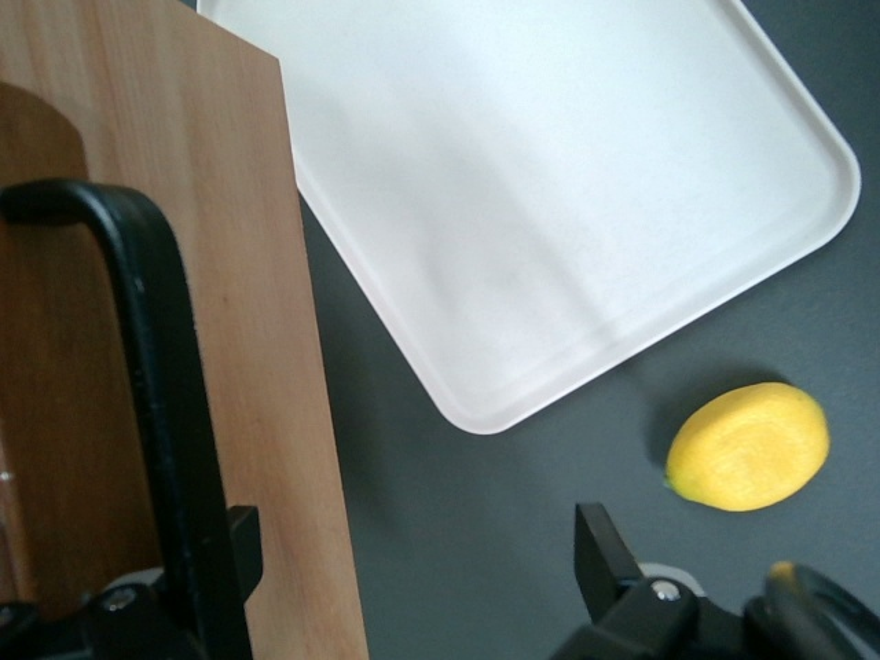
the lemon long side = 8 centimeters.
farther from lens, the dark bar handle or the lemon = The lemon.
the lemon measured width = 6 centimeters.
